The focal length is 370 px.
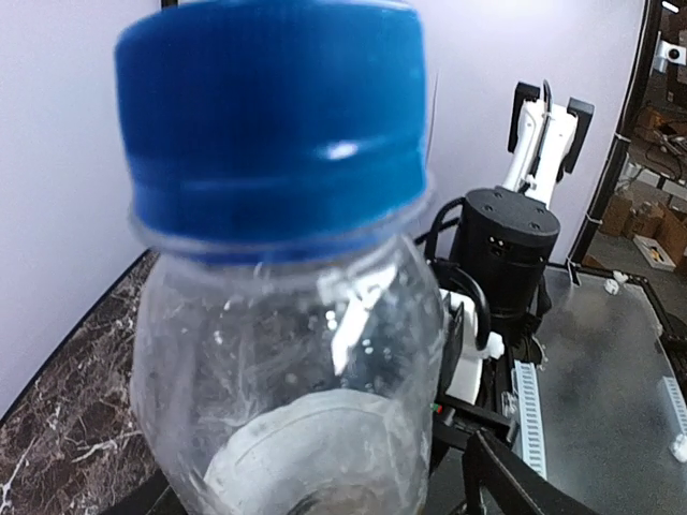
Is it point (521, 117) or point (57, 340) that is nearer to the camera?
point (521, 117)

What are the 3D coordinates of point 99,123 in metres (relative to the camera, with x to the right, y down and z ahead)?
(-0.462, -0.264, 0.587)

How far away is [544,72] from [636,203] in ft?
9.807

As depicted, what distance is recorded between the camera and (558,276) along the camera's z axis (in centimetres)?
77.2

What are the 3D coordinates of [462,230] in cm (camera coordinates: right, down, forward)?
(7.1, -1.6, 19.6)

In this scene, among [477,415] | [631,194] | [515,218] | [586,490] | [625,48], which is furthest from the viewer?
[631,194]

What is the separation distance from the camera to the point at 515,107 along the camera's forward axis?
0.347 meters

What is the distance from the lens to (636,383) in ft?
1.692

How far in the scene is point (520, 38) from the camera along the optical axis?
0.553 meters

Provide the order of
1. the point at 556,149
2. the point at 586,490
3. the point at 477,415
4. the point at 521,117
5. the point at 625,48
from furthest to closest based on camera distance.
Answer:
the point at 625,48, the point at 586,490, the point at 521,117, the point at 556,149, the point at 477,415

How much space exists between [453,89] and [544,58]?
20.2 centimetres

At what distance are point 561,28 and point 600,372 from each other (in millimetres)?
659

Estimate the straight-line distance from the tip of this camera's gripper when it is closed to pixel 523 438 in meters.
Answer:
0.504

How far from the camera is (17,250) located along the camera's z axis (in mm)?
450

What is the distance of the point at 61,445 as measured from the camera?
39.4 centimetres

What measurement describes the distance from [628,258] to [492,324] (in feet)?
9.827

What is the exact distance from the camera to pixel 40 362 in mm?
511

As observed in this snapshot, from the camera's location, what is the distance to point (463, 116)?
68.0 cm

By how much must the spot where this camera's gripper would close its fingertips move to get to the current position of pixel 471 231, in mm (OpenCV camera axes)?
(70, -69, 94)

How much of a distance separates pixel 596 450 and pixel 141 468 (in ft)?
2.219

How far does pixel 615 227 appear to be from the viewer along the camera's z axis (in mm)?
2498

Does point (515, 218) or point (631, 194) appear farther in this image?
point (631, 194)

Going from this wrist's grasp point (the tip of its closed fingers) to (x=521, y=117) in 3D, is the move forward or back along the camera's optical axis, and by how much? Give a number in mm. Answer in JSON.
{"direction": "forward", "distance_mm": 243}

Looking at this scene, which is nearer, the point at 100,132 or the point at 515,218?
the point at 515,218

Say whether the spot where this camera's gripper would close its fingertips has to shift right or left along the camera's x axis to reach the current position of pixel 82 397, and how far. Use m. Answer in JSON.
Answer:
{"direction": "left", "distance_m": 0.410}

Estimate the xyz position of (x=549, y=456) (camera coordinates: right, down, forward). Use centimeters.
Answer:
(31.7, 29.2, 42.5)

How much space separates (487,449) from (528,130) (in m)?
0.330
